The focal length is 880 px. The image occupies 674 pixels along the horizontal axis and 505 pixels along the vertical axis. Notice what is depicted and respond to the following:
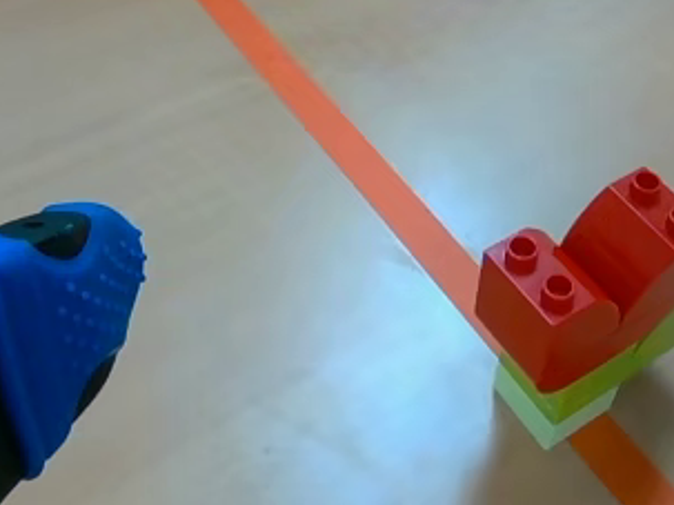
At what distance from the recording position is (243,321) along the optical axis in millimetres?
344

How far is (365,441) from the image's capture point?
1.029 feet

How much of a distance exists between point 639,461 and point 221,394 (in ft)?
0.50

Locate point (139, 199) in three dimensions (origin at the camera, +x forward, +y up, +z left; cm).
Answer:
(38.2, 2.3, 8.4)

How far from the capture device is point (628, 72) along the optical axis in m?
0.41

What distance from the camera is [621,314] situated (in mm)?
255

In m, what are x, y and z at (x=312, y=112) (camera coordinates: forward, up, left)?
(0.405, 0.065, 0.011)

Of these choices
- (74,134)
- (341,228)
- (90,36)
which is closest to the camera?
(341,228)

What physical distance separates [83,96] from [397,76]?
0.484 ft

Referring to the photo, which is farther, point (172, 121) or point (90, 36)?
point (90, 36)

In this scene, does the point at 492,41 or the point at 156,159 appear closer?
the point at 156,159

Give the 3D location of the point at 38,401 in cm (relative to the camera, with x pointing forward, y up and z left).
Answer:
(9.8, -1.6, 3.2)

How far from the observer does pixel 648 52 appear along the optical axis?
417 millimetres

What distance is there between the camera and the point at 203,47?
0.43 metres

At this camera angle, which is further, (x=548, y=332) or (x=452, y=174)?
(x=452, y=174)

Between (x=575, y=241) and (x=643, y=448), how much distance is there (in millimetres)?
91

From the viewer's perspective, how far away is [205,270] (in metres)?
0.36

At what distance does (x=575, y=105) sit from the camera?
0.40 metres

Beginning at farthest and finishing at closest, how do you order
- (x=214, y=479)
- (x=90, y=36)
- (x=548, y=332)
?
(x=90, y=36) → (x=214, y=479) → (x=548, y=332)

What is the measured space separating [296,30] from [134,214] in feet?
0.43

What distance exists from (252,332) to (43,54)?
0.19 m

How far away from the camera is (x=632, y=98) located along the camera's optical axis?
400 mm

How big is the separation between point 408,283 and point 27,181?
0.567ft
